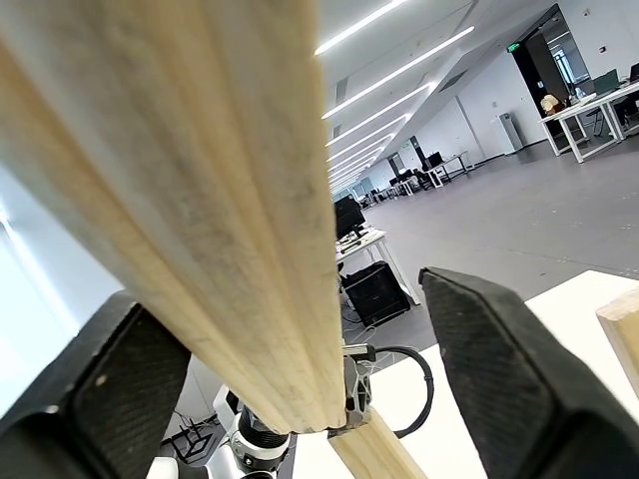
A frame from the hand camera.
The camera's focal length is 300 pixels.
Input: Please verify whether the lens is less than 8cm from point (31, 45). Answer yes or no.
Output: Yes
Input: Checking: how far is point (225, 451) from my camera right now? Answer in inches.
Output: Approx. 14in
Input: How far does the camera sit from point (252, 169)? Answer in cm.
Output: Approx. 5cm
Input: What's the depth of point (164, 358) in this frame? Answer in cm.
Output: Approx. 7cm
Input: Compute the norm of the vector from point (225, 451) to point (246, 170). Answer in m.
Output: Approx. 0.40m
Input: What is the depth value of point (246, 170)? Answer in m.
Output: Approx. 0.05m
